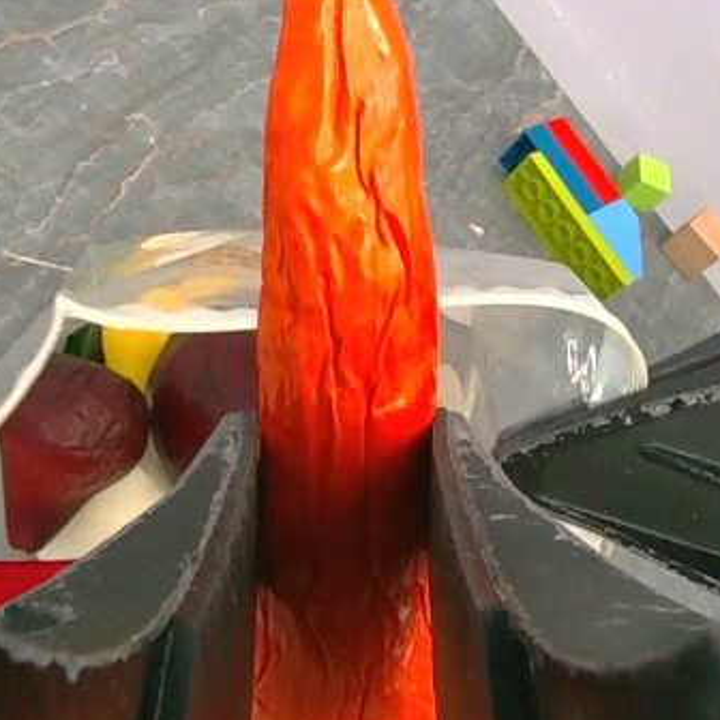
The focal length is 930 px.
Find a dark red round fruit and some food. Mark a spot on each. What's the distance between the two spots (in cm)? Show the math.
Dark red round fruit: at (204, 373), depth ≈ 29.2 cm
Food: at (350, 320), depth ≈ 12.1 cm
Gap across the image ≈ 5.1 cm
Depth gap = 29.2 − 12.1 = 17.1 cm
Straight-line distance = √(gap across the image² + depth gap²) = √(5.1² + 17.1²) = 17.8 cm
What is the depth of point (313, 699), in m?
0.137
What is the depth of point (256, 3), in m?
0.551
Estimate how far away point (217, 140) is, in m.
0.492
